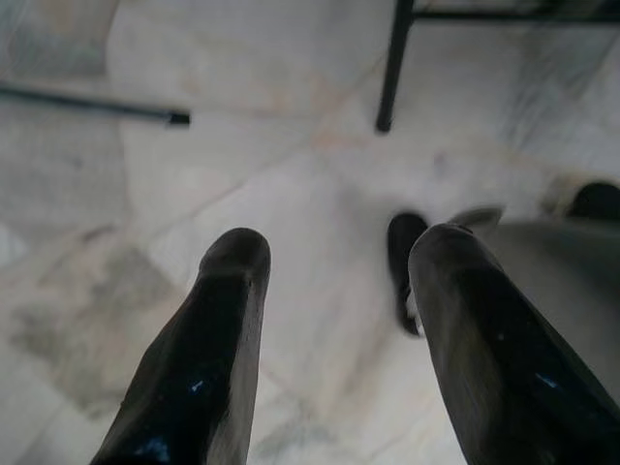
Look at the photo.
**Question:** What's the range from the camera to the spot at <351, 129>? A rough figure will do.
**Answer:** 59cm

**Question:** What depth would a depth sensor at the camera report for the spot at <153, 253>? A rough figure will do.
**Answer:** 64cm

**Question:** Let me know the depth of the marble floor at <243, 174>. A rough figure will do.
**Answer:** 61cm

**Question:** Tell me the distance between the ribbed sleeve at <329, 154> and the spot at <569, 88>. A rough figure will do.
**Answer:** The camera can't see the ribbed sleeve from here.

